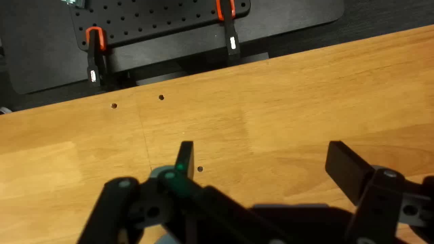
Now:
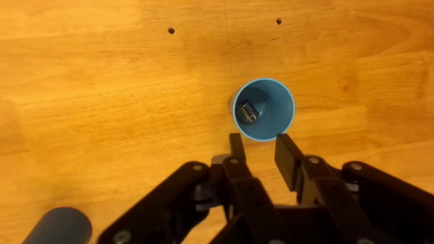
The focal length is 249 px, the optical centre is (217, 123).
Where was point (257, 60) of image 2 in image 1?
hidden
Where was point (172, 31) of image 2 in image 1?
hidden
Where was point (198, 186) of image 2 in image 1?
on the gripper
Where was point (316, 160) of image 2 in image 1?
on the gripper
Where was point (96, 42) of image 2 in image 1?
[50, 199]
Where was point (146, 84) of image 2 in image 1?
hidden
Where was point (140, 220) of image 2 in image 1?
on the gripper
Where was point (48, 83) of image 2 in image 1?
[16, 233]
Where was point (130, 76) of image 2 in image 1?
[76, 225]
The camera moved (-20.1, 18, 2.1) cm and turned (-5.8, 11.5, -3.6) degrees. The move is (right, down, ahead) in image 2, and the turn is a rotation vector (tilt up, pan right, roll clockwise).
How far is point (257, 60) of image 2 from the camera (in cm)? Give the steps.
In image 1: hidden, so can't triangulate
Estimated depth ≈ 37.1 cm
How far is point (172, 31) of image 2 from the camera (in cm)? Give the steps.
In image 1: hidden, so can't triangulate
Estimated depth ≈ 35.6 cm
